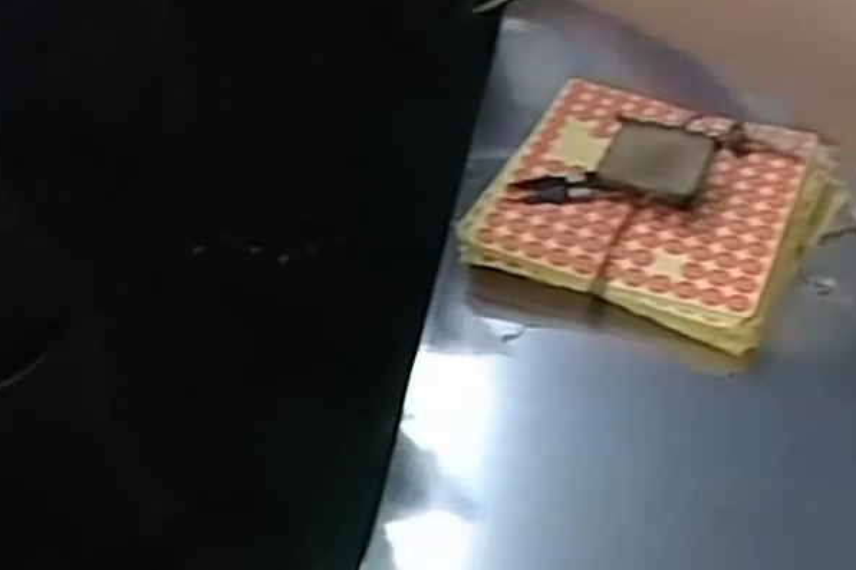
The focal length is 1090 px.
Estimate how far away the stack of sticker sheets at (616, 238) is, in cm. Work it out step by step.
Opposite edges: (508, 159), (801, 262)
True size ≈ 17.9 cm
Size in the image = sqrt((801 - 508)^2 + (262 - 159)^2) = 311 px
Depth = focal length * true size / size in the image = 1090 * 17.9 / 311 = 62.7 cm
